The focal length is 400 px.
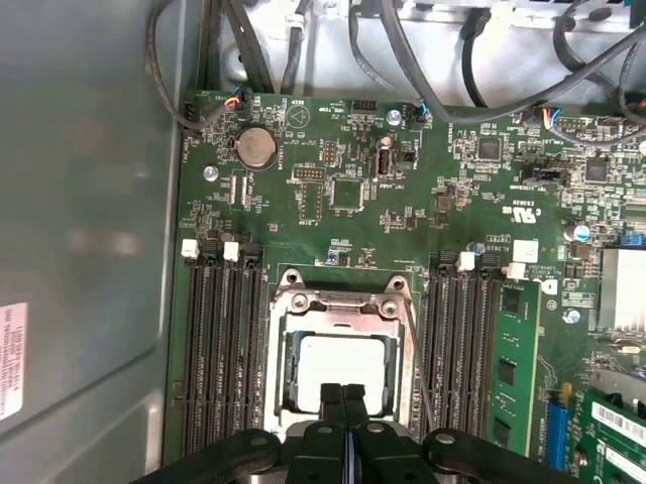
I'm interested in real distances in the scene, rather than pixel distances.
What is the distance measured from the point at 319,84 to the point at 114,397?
7.29 inches

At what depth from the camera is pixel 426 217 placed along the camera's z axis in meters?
0.210

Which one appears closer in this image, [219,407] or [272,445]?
[272,445]

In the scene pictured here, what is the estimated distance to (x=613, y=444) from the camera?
16.8 centimetres

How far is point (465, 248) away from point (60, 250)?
179 mm

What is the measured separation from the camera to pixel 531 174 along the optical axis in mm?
210

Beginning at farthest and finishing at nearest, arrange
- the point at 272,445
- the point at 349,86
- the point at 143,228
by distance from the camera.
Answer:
the point at 349,86 > the point at 143,228 > the point at 272,445

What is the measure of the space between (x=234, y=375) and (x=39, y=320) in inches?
4.34

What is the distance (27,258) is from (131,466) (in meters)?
0.127

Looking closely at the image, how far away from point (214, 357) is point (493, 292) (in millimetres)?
147

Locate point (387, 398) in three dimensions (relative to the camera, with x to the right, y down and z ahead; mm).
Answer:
(34, 78, 205)

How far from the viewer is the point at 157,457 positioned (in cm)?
20.9

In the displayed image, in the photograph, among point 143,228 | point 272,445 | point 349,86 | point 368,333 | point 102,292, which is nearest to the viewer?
point 272,445

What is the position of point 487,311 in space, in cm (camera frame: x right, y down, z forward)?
(8.5, 3.3, 20.5)

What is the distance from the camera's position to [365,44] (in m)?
0.225

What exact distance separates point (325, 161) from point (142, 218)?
0.094 metres

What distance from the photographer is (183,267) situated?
208mm

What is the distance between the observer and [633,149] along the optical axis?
0.210 meters

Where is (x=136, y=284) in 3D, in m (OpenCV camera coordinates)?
(-0.081, 0.017, 0.175)

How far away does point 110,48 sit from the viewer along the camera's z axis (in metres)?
0.142

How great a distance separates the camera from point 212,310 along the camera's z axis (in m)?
0.207

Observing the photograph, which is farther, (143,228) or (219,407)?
(219,407)
